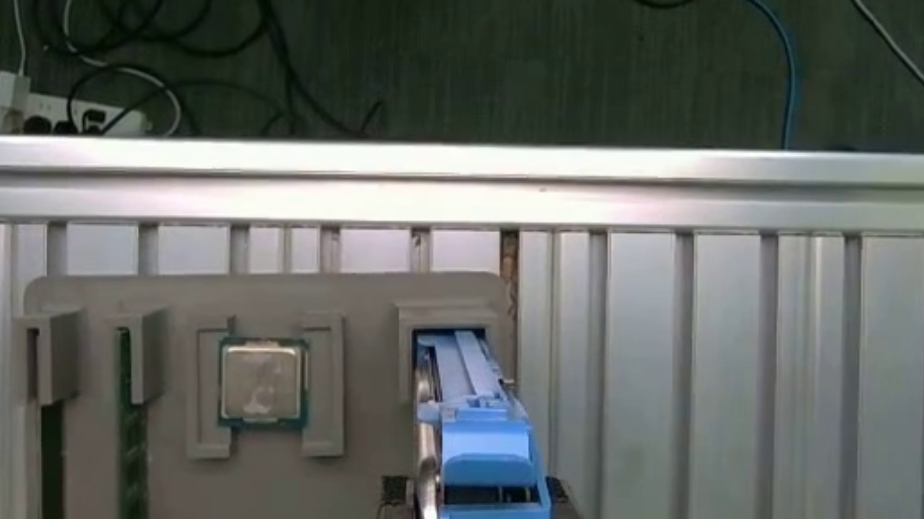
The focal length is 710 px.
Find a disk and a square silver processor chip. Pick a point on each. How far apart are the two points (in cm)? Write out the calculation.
Disk: at (480, 453), depth ≈ 13.7 cm
Square silver processor chip: at (261, 385), depth ≈ 29.3 cm
Offset in the image plane ≈ 8.5 cm
Depth offset = 29.3 - 13.7 = 15.6 cm
Distance = √(offset in the image plane² + depth offset²) = √(8.5² + 15.6²) = 17.8 cm
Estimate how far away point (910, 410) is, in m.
0.33
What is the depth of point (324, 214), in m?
0.32
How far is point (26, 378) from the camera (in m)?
0.28
